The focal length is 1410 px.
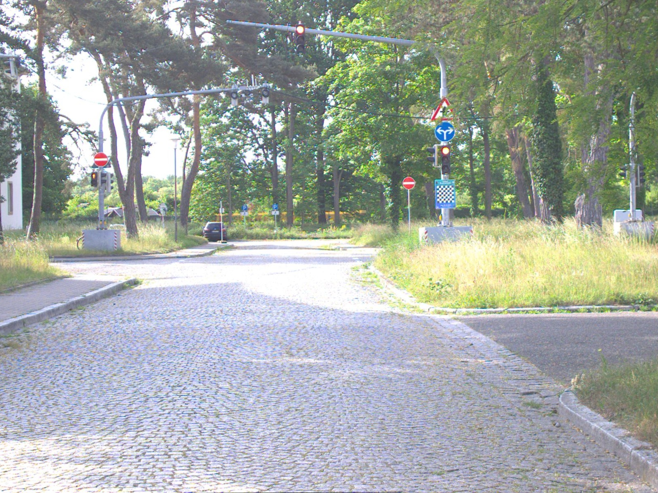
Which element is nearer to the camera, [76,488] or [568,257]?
[76,488]

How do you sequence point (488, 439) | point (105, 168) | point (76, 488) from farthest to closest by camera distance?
point (105, 168) → point (488, 439) → point (76, 488)

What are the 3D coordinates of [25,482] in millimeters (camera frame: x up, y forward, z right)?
(-1372, 8226, -1775)

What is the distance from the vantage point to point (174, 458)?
8.89 metres

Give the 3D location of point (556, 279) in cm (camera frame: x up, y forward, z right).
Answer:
(-56, 2380, 383)

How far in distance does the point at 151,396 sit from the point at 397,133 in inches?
2246

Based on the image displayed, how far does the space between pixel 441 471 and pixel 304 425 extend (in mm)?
1972

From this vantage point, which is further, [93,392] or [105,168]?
[105,168]

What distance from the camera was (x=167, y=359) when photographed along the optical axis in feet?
49.3

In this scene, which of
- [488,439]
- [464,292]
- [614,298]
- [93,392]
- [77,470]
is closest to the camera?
[77,470]

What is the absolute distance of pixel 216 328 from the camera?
19082 mm

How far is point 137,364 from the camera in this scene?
48.1 ft

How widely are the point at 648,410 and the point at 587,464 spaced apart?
1.01 meters

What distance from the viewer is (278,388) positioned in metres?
12.5

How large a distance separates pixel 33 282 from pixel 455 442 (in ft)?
69.3

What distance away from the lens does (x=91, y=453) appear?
915 cm

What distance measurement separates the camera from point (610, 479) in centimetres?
862

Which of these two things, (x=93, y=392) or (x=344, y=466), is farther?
(x=93, y=392)

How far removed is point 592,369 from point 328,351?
121 inches

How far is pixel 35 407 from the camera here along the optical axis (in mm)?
11571

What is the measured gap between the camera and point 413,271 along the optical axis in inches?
1213

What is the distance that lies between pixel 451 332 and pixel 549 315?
3155 mm

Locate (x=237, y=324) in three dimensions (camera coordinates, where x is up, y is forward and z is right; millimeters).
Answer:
(-1091, 19688, -1271)
